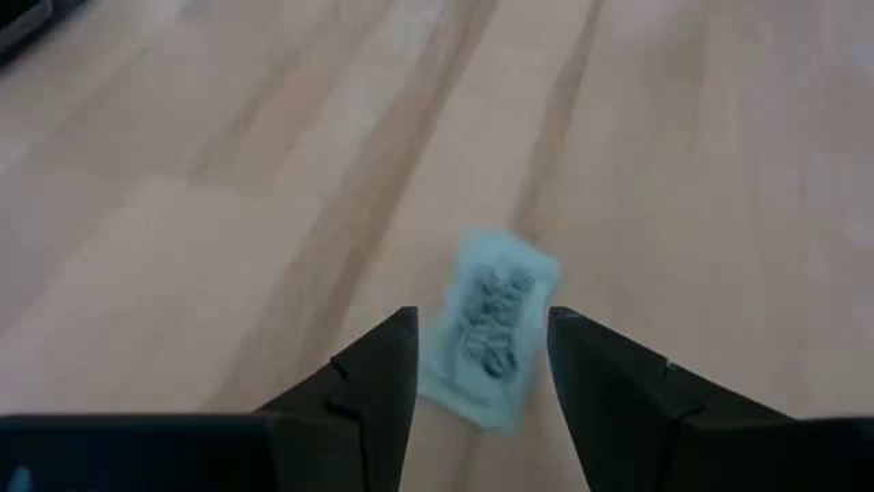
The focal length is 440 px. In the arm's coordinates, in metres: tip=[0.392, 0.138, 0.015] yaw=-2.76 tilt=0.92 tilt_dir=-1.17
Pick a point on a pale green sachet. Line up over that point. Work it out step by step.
Pale green sachet: at (488, 328)
Spot straight below the gripper: (479, 345)
Gap right in the image ≈ 0.002 m
Gap up in the image ≈ 0.005 m
Image right, in the arm's axes = (cos(yaw), sin(yaw)) = (cos(-2.76), sin(-2.76)) = (-0.928, -0.372)
Image up, in the arm's axes = (-sin(yaw), cos(yaw)) = (0.372, -0.928)
Move = gap right × image right + gap up × image up = 0.002 × (-0.928, -0.372) + 0.005 × (0.372, -0.928) = (0.000, -0.005) m
New position = tip + move = (0.392, 0.138) + (0.000, -0.005) = (0.392, 0.133) m
Distance to move = √(0.000² + (-0.005)²) = 0.005 m
Lined up to begin with (within 0.02 m)? 0.005 < 0.02, so yes
